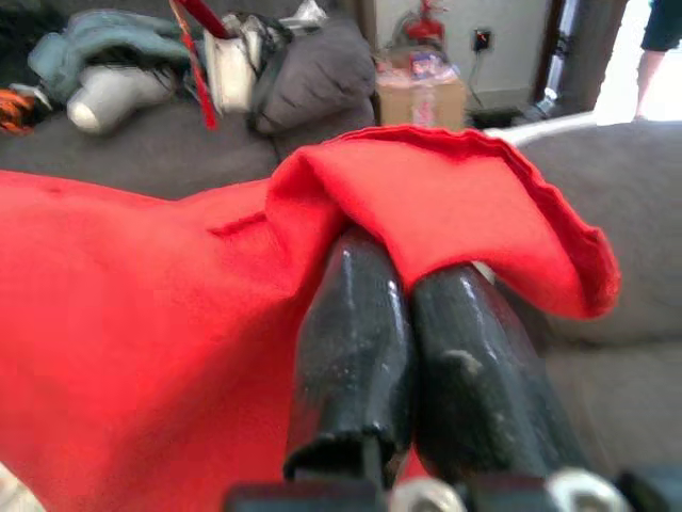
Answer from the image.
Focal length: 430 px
Operator: is the spot at (391, 211) more distant from the lens than the spot at (12, 268)
Robot: nope
Operator: Looking at this photo, what's the depth of the spot at (654, 444)?
Robot: around 35.5 cm
Operator: Relative to the camera, is the spot at (389, 286) nearer than the spot at (57, 45)?
Robot: yep
Operator: When you look at this picture and think about how far things are from the camera, which would you say is nearer, the spot at (562, 339) or the spot at (175, 91)?
Robot: the spot at (562, 339)
Operator: How much is the distance from the spot at (391, 211) to the spot at (175, 91)?
Robot: around 115.5 cm
